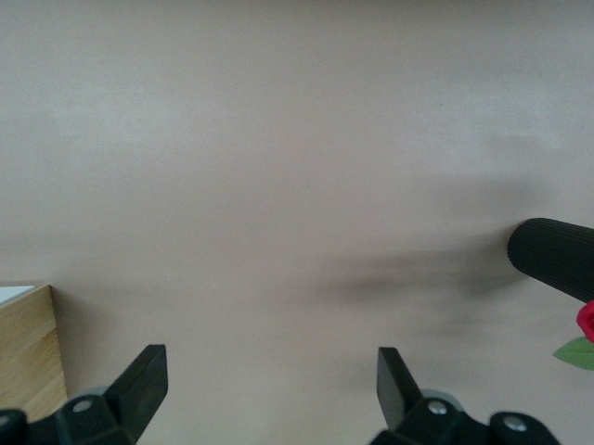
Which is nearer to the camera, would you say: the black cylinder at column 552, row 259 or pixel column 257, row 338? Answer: The black cylinder at column 552, row 259.
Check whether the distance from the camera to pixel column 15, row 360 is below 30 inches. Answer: Yes.
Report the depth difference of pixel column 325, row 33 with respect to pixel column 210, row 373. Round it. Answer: About -4 inches.
